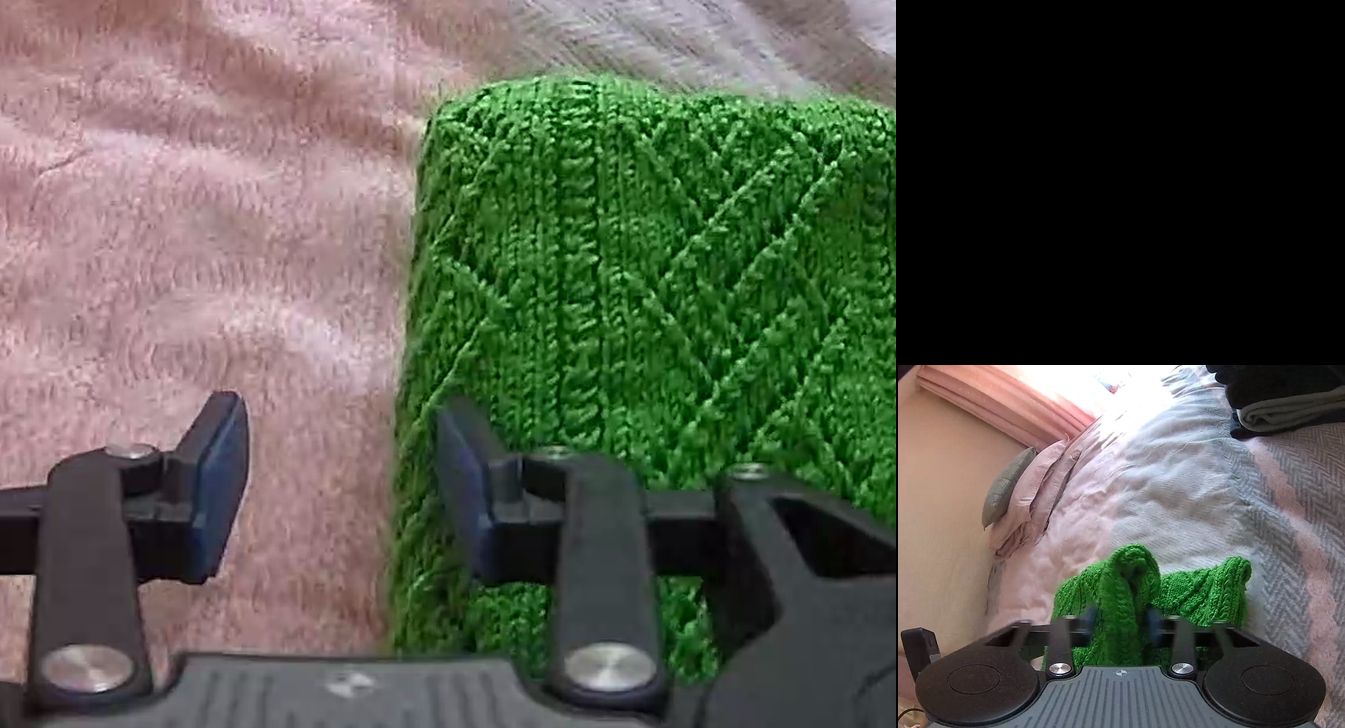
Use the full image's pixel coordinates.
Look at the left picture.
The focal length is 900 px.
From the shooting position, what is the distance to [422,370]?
0.585ft

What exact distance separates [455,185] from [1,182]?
143mm

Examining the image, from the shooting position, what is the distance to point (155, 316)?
0.746ft

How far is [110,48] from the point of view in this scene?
0.266 meters

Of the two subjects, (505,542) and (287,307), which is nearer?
(505,542)

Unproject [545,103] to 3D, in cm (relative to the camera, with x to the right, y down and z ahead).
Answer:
(2.2, -5.6, 18.8)

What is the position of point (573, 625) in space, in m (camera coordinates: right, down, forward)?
(0.011, 0.022, 0.073)

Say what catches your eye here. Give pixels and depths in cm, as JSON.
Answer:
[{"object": "folded green knit sweater", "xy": [735, 299], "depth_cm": 18.0}]

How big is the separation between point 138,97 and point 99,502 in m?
0.205

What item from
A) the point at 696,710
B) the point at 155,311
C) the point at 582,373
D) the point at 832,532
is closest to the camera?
the point at 696,710

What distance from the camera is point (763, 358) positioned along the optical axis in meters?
0.178

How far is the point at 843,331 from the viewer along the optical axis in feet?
0.594

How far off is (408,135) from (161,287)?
0.092m

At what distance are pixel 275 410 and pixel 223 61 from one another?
0.124m

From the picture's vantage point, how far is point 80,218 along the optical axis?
23.6cm

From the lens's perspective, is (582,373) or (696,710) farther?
(582,373)

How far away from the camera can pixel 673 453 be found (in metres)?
0.173

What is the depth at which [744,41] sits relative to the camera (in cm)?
32.1
